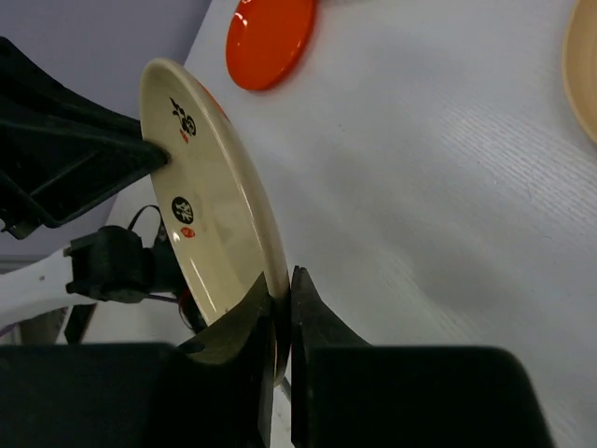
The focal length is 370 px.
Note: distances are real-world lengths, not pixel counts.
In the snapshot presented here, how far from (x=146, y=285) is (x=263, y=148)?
0.221 m

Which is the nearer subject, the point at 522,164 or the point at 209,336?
the point at 209,336

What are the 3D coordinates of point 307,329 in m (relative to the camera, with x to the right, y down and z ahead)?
(0.002, 0.023, 0.084)

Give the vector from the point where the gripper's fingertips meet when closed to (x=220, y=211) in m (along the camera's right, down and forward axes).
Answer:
(-0.035, -0.027, 0.038)

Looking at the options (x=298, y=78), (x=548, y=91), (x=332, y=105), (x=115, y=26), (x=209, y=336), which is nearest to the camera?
(x=209, y=336)

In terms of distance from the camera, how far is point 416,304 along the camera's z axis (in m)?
0.300

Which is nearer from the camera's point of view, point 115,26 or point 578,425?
point 578,425

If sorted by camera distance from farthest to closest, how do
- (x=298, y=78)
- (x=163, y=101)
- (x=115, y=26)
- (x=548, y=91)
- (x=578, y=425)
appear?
(x=115, y=26) → (x=298, y=78) → (x=548, y=91) → (x=578, y=425) → (x=163, y=101)

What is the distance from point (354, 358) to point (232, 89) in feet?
1.650

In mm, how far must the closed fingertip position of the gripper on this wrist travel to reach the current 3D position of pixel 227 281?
63

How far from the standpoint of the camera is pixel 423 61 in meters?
0.311

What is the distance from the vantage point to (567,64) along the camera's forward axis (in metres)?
0.240

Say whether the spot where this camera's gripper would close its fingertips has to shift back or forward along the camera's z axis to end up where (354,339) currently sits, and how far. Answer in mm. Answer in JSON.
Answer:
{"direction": "back", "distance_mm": 70}

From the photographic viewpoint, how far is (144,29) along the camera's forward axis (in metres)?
0.560

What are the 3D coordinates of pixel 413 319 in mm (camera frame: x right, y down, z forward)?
(93, 76, 301)

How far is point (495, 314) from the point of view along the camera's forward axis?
0.261 meters

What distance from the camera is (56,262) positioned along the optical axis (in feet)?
1.391

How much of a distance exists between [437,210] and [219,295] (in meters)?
0.185

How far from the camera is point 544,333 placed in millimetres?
241

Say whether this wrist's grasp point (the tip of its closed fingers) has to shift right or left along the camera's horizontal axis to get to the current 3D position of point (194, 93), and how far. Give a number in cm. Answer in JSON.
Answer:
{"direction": "left", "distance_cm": 3.0}

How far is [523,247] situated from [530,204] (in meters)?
0.030

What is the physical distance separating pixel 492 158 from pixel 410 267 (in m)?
0.104

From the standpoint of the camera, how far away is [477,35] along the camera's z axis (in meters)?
0.283

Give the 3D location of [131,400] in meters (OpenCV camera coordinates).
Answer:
(-0.014, 0.015, 0.031)

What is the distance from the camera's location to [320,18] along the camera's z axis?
0.393 metres

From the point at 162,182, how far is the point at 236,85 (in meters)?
0.314

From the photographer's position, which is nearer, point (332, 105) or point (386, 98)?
point (386, 98)
